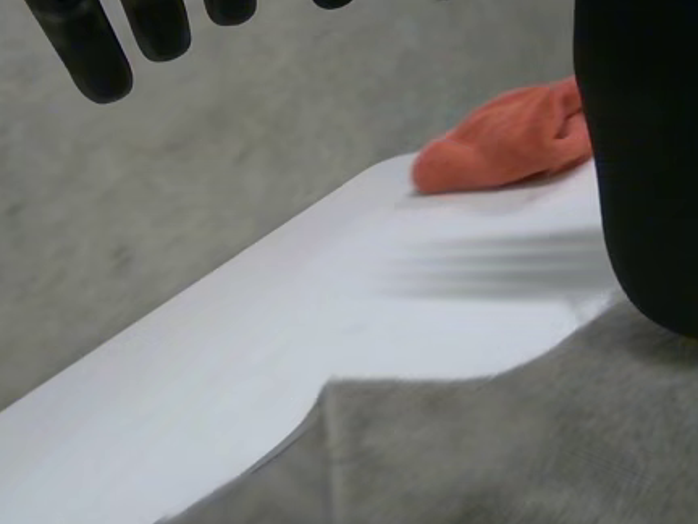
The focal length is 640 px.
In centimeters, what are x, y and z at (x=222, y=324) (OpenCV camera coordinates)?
(-11.6, 5.7, 58.6)

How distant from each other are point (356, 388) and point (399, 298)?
0.112 m

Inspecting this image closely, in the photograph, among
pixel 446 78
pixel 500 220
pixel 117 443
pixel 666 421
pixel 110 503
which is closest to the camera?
pixel 666 421

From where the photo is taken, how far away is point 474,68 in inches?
46.21

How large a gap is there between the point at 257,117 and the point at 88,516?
574 millimetres

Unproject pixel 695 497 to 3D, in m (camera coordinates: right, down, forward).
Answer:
(0.123, 0.083, 0.229)

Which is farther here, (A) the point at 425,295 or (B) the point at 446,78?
(B) the point at 446,78

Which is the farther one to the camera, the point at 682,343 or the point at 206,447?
the point at 206,447

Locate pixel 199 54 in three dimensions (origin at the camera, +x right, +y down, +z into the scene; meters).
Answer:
(-0.187, -0.260, 0.776)

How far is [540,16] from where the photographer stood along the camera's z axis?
4.417 feet

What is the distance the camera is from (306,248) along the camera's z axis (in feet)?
2.319

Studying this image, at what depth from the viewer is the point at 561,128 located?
21.72 inches

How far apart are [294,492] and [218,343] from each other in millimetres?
241

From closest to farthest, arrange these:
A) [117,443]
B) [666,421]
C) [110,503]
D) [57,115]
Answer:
[666,421] < [110,503] < [117,443] < [57,115]

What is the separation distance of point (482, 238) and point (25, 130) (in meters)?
0.471

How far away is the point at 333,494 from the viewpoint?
0.308 m

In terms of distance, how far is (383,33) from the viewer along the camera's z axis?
100.7cm

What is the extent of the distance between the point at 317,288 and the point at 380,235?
3.94 inches

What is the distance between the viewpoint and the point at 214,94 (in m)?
0.790

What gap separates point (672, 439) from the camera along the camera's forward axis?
0.840ft

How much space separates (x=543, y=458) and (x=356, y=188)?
638 millimetres

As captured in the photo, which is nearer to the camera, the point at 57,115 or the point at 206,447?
the point at 206,447

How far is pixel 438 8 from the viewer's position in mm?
1104
